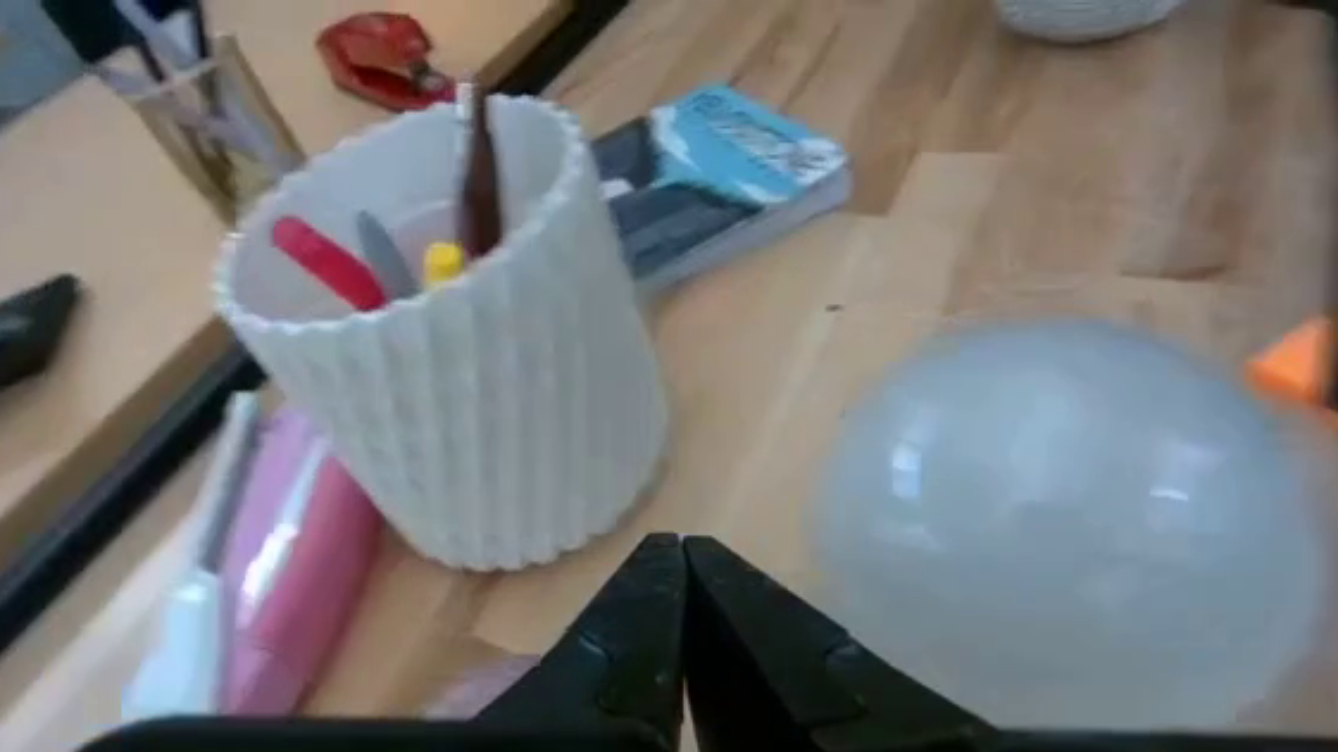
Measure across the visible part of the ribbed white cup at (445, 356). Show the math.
Actual size ≈ 15.8 cm
Opposite edges: (371, 128), (515, 567)
Apparent size = √((515 − 371)² + (567 − 128)²) = 462 px
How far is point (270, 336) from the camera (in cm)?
19.9
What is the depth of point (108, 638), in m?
0.314
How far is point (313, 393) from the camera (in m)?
0.211
